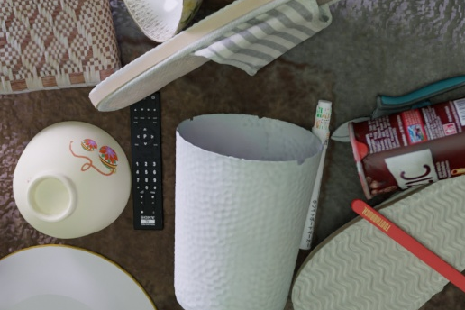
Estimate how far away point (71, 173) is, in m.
0.77
